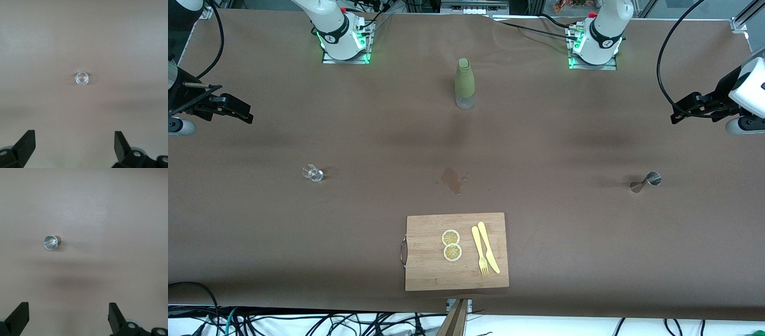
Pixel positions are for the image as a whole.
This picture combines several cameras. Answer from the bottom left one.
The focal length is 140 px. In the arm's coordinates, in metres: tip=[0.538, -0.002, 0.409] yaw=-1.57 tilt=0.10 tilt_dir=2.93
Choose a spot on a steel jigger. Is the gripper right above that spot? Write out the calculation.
Steel jigger: at (51, 242)
Spot straight below the gripper: (77, 249)
Gap right in the image ≈ -0.087 m
Gap up in the image ≈ 0.045 m
Image right, in the arm's axes = (cos(yaw), sin(yaw)) = (cos(-1.57), sin(-1.57)) = (0.001, -1.000)
Image up, in the arm's axes = (-sin(yaw), cos(yaw)) = (1.000, 0.001)
Move = gap right × image right + gap up × image up = -0.087 × (0.001, -1.000) + 0.045 × (1.000, 0.001) = (0.045, 0.087) m
Goal = tip + move = (0.538, -0.002) + (0.045, 0.087) = (0.583, 0.085) m
Length of the move = √(0.045² + 0.087²) = 0.098 m
Lined up (within 0.02 m)? 0.098 ≥ 0.02, so no
